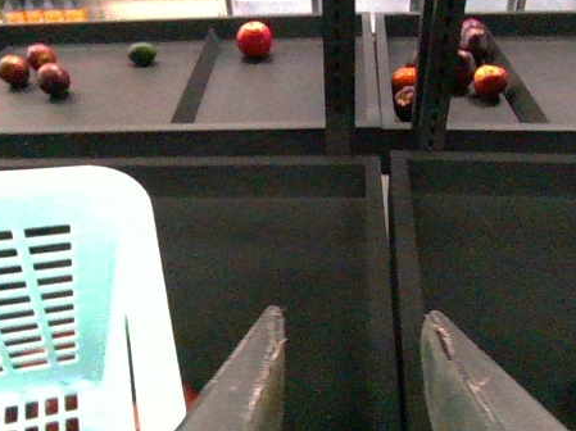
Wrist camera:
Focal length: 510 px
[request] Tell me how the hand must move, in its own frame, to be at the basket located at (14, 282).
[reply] Left: 21.6 centimeters; down: 15.1 centimeters; forward: 20.7 centimeters.
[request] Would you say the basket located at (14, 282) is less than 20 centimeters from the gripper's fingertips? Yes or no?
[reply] No.
